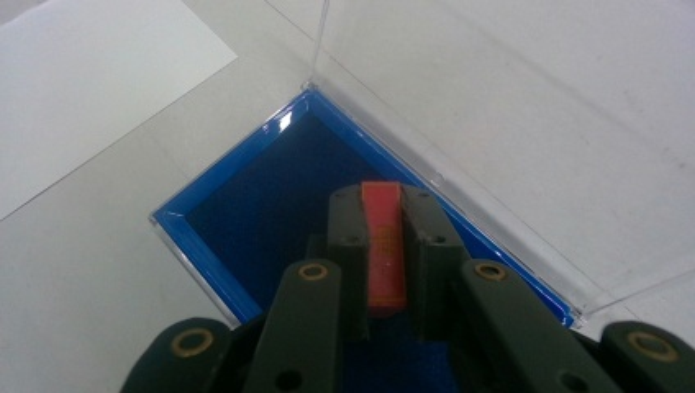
Estimate the camera's range to the point at (464, 261). Reply in plain English.

I'd estimate 0.076 m.

Nearer to camera: the blue case at (248, 197), or the point at (386, 290)? Reply in plain English. It may not be in the frame, in which case answer 'can't see it'.

The point at (386, 290) is closer to the camera.

What depth would a depth sensor at the camera report for the point at (449, 108)? Reply in plain English.

It's about 0.167 m away.

Tell me whether the red block is closer to the camera than the point at (438, 105). It may not be in the frame, in which case answer 'can't see it'.

yes

